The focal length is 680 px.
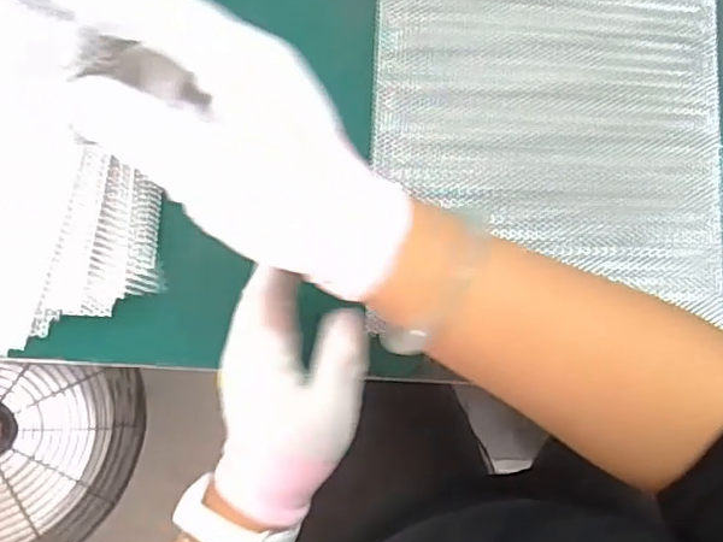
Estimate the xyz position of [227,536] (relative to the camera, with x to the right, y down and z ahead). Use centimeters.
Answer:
(-7.3, 14.8, 38.4)

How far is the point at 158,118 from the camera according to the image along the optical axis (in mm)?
267

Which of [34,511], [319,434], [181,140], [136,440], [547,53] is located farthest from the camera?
[136,440]

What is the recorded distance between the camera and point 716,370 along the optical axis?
11.26 inches

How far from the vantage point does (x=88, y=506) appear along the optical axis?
1044 millimetres

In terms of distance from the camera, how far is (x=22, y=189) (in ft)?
1.852

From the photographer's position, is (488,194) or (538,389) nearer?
(538,389)

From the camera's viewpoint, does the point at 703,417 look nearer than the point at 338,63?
Yes

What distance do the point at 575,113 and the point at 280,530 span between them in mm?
348

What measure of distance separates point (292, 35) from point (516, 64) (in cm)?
16.8

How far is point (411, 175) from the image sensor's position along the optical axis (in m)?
0.481

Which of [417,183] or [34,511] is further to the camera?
[34,511]

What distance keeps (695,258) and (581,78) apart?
15.7cm

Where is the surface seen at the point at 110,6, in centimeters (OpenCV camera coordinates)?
(-8.2, -8.8, 25.1)

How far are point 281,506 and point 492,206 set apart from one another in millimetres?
246

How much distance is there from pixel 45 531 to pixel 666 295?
89.3 centimetres

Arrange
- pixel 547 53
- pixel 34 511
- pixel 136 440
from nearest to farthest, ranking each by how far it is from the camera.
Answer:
1. pixel 547 53
2. pixel 34 511
3. pixel 136 440

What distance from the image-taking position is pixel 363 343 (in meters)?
0.368

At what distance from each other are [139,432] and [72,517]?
143 millimetres

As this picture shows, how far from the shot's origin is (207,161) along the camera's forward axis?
275mm

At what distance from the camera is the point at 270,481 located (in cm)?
37.6

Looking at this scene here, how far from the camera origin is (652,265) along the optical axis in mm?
455

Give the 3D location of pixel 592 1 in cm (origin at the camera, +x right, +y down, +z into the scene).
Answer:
(17.2, -20.0, 49.5)
